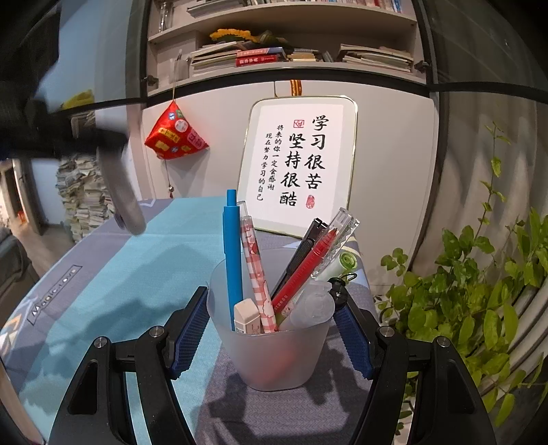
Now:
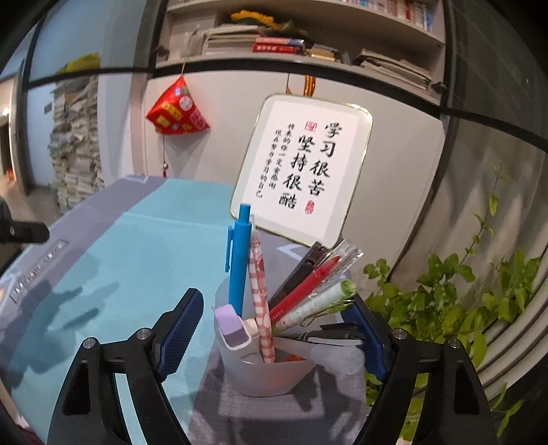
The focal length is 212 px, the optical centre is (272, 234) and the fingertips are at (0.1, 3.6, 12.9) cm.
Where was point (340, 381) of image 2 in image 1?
[355, 374]
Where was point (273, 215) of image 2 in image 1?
[276, 215]
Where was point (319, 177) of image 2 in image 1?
[315, 171]
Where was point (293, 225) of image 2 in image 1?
[296, 222]
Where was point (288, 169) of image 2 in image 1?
[283, 169]
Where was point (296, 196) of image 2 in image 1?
[296, 193]
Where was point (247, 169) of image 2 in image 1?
[245, 175]
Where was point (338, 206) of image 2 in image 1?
[338, 195]
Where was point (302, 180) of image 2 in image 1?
[298, 177]
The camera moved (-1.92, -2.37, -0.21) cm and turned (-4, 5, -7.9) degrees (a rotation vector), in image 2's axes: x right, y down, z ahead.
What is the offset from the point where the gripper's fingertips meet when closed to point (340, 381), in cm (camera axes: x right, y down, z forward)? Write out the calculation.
Match in image 1: (355, 374)
Lens distortion: too large to triangulate
Depth ≈ 15.8 cm
Right of the camera ≈ 6.4 cm
Down from the camera ≈ 14.0 cm
Offset = (right, down, depth) − fingertips = (6.4, 14.0, 15.8) − (0.1, 3.6, 12.9) = (6.3, 10.4, 2.9) cm
Between the fingers? no
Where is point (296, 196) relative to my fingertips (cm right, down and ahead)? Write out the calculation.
Match in image 1: (296, 193)
Lens distortion: small
Corrected for the turn = (296, 193) rotated by (4, -5, 7.9) degrees = (284, 180)
Shift in y = 180 − 196 = -16 px
Pixels from centre = 180 − 234 = -54 px
Depth = (focal length × move down − pixels from centre × move ahead) / shift = (212 × (-2.37) − (-54) × (-0.21)) / (-16) = (-502.44 − 11.34) / (-16) = -513.78 / (-16) = 32.1 cm
Right of the camera = (x − centre x) × depth / focal length = (296 − 272) × 32.1 / 212 = 3.6 cm
Down from the camera = (y − centre y) × depth / focal length = (196 − 234) × 32.1 / 212 = -5.8 cm
Offset = (right, down, depth) − fingertips = (3.6, -5.8, 32.1) − (0.1, 3.6, 12.9) = (3.5, -9.4, 19.2) cm
Between the fingers? no
